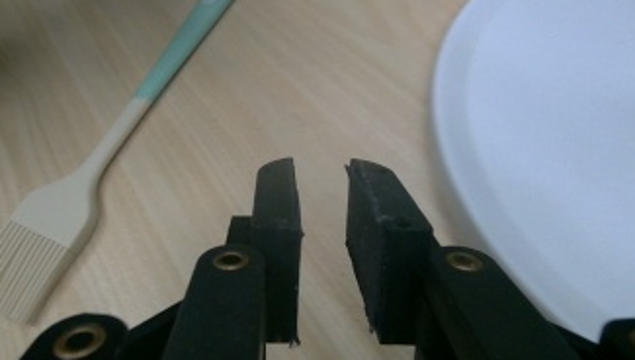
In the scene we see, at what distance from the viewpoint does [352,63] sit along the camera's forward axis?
192 millimetres

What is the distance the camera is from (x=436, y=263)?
2.68 inches

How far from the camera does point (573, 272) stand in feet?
0.448

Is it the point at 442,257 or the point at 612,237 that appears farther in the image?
the point at 612,237

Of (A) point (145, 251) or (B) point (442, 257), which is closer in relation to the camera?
(B) point (442, 257)

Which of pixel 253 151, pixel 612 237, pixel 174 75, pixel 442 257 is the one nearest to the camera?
pixel 442 257

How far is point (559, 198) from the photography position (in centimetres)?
14.8

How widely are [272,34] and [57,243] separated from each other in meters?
0.131

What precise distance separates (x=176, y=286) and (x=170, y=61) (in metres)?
0.102

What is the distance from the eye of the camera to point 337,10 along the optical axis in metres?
0.208

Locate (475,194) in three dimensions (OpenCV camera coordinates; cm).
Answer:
(5.3, 0.5, 14.9)

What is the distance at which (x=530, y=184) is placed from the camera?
0.151 m

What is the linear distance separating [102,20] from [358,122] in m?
0.148

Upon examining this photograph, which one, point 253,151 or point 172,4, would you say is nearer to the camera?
point 253,151

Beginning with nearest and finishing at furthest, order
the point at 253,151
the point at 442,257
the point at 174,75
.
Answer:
1. the point at 442,257
2. the point at 253,151
3. the point at 174,75

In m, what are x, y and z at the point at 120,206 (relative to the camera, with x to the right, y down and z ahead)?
(-0.079, 0.011, 0.163)

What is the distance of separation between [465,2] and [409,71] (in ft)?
0.170

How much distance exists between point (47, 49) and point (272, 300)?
8.02 inches

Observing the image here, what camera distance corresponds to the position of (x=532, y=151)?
0.512 ft

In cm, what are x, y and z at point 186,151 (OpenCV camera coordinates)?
(-5.5, -1.2, 17.3)

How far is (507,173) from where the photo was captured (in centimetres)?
15.3

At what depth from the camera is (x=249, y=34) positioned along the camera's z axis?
203mm

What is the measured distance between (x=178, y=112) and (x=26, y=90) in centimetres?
8.0
